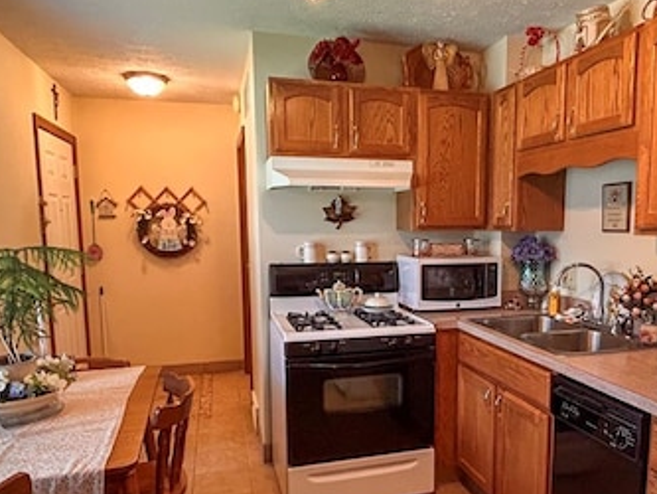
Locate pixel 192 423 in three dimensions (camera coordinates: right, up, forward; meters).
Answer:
(-0.97, -1.30, 3.88)

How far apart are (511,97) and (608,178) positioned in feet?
2.28

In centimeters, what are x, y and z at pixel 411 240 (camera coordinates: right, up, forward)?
(54, 3, 337)

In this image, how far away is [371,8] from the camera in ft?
9.01

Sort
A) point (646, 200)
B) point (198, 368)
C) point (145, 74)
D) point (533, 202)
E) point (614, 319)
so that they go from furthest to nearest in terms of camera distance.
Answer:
point (198, 368) → point (145, 74) → point (533, 202) → point (614, 319) → point (646, 200)

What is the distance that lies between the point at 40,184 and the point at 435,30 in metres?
2.71

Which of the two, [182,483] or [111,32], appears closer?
[182,483]

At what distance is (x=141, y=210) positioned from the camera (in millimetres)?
4885

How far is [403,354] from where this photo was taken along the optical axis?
101 inches

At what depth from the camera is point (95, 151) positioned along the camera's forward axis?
4813 mm

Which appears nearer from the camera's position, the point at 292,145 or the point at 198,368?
the point at 292,145

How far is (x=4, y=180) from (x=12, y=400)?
1743 millimetres

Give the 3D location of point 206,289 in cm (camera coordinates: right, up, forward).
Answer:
(-110, -42, 505)

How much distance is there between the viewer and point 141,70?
3.96 metres

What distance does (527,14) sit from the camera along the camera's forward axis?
2.74 metres

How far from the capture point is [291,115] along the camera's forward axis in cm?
292

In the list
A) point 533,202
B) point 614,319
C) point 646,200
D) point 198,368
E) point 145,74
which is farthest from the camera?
point 198,368

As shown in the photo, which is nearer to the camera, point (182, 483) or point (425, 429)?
point (182, 483)

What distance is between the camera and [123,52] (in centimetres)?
359

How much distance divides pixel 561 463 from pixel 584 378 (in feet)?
1.32

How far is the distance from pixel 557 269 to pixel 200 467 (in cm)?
242

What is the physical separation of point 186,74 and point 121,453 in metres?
3.03

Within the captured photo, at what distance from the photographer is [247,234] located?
14.0 feet
